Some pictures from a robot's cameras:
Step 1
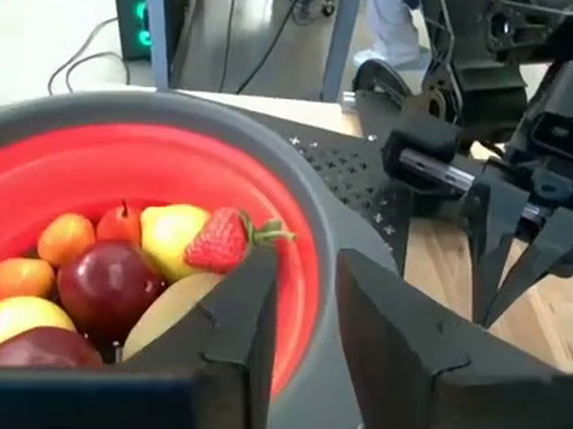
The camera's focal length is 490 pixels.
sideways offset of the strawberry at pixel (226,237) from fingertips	1.1 in to the left
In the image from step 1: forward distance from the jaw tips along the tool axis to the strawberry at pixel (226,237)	4.2 in
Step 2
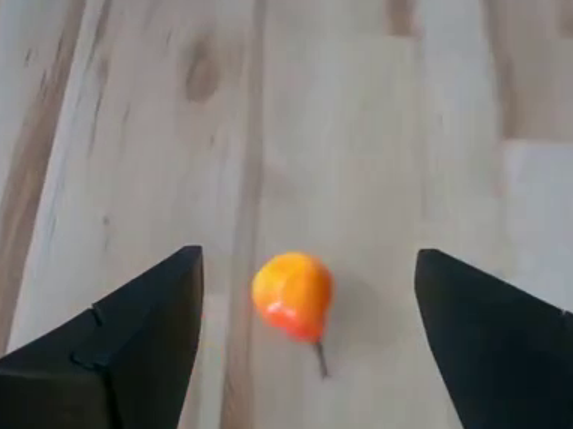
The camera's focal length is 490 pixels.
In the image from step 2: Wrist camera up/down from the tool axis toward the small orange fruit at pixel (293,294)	Down
